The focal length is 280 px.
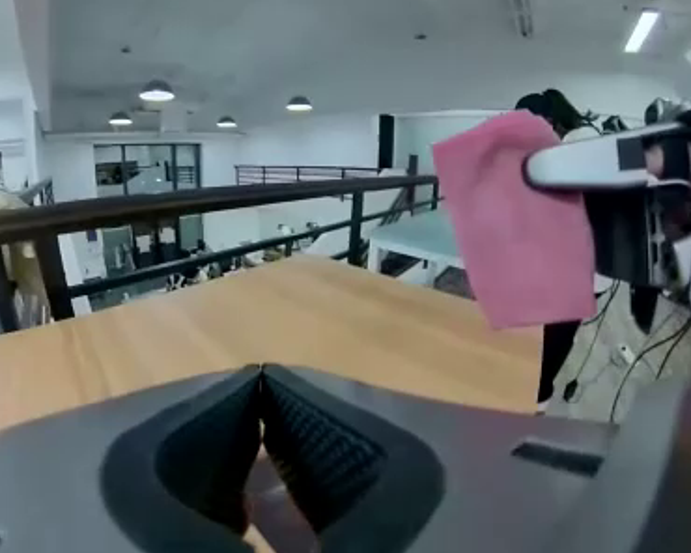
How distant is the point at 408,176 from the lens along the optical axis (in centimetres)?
191.4

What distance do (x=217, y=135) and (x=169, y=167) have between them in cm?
148.0

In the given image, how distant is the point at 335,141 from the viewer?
18.963 ft

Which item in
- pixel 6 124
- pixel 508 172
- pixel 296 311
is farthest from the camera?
pixel 6 124

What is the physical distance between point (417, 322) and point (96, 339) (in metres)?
0.682

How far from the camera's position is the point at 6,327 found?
1.226 ft

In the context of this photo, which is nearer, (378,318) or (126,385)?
(126,385)

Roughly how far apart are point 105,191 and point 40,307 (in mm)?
5627

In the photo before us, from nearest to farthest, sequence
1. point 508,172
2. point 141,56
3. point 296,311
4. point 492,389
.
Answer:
point 508,172
point 492,389
point 296,311
point 141,56

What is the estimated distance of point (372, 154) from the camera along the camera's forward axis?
565.0 centimetres

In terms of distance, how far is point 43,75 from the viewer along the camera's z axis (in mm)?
1166

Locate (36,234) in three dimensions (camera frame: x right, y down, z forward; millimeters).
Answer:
(-686, -67, 385)

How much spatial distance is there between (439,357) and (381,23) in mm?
4491

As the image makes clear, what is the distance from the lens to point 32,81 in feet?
3.816

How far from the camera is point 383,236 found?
1.442 metres

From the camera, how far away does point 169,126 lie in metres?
4.419

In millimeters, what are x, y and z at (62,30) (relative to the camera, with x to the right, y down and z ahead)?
(-3387, -3126, 1499)

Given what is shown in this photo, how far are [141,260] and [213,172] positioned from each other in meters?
2.920

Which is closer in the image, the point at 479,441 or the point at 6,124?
the point at 479,441

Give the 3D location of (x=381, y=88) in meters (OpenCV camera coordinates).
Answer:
(0.841, -3.311, 4.552)

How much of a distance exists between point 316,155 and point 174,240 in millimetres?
4261

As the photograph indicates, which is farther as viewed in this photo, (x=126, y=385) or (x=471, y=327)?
(x=471, y=327)

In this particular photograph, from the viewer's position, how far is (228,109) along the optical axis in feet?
17.804
